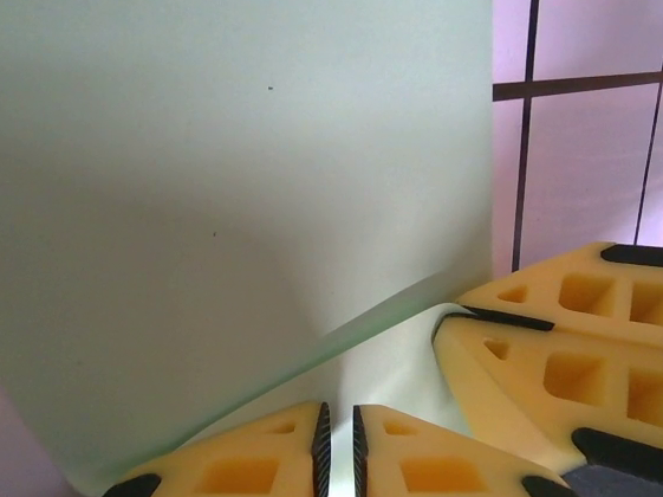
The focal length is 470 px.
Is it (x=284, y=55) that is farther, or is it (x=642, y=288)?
(x=642, y=288)

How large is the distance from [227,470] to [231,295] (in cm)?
2.7

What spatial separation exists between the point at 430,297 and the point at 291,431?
0.154ft

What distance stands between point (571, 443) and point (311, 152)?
0.218 feet

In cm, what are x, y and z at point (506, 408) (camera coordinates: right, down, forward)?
(3.4, 3.1, 9.0)

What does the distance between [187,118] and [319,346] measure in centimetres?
4.8

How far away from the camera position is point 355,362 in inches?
3.73

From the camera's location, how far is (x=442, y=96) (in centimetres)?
9.7

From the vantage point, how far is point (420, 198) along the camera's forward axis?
0.099 meters

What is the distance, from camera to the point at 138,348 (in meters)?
0.066

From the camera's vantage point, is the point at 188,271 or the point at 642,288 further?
the point at 642,288

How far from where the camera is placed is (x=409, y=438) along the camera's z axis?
7.3cm

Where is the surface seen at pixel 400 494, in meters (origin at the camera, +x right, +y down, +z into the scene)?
(0.009, 0.031, 0.059)

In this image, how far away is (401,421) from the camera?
80 mm

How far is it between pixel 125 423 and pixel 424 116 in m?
0.077

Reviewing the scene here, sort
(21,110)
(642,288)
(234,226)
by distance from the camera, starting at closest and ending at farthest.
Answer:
(21,110)
(234,226)
(642,288)

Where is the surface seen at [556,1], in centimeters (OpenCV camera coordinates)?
(5.7, -6.2, 11.7)

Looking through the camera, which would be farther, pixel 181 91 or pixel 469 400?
pixel 469 400

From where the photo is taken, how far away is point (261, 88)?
7.0cm

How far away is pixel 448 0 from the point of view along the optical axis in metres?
0.092

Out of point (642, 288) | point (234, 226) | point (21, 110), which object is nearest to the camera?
point (21, 110)

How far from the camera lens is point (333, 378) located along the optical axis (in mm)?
92
